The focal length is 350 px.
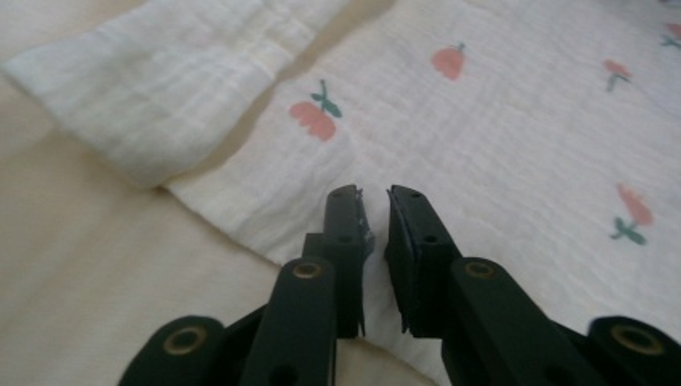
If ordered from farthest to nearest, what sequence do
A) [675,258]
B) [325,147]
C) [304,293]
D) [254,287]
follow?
[675,258] > [325,147] > [254,287] > [304,293]

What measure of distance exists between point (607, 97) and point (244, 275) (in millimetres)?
204

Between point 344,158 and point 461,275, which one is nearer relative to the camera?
point 461,275

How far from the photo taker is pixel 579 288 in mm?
110

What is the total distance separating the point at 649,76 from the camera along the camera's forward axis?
201mm

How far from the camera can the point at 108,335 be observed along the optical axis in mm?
89

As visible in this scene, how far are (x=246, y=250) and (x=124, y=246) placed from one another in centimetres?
3.9

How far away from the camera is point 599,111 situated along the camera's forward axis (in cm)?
17.6

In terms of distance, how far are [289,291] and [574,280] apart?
0.099 m

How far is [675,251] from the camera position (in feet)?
0.475

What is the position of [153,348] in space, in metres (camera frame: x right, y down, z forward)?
(-0.028, 0.024, 0.053)

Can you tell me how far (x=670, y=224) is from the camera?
5.95 inches

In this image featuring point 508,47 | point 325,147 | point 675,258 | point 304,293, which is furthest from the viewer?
point 508,47

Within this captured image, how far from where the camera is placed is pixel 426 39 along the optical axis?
169 millimetres

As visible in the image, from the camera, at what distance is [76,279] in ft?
0.307

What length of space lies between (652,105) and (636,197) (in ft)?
0.234

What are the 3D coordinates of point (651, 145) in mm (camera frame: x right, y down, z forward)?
(157, -23, 173)

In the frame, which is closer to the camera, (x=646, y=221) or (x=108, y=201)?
(x=108, y=201)

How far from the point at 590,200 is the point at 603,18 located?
0.148 meters

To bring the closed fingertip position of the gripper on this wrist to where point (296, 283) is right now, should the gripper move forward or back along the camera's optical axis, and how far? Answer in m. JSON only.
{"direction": "back", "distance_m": 0.049}

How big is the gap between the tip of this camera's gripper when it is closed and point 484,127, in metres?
0.076

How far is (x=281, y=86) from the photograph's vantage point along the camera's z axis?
0.121 meters

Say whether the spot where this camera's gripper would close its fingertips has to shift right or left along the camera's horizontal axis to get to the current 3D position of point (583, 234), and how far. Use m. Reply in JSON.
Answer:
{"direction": "right", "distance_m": 0.080}

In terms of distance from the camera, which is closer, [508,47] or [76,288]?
[76,288]

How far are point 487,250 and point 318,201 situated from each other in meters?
0.056

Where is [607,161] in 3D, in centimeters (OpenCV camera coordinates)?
(12.5, -1.4, 16.1)

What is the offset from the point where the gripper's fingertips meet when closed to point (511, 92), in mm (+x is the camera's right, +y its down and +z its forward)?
(73, -55, 54)
